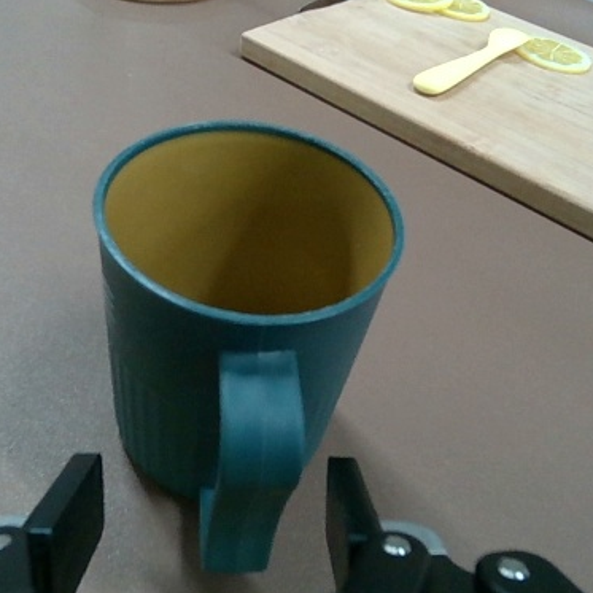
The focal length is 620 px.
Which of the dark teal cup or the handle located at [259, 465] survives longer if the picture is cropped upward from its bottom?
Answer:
The dark teal cup
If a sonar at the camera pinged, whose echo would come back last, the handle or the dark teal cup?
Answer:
The dark teal cup
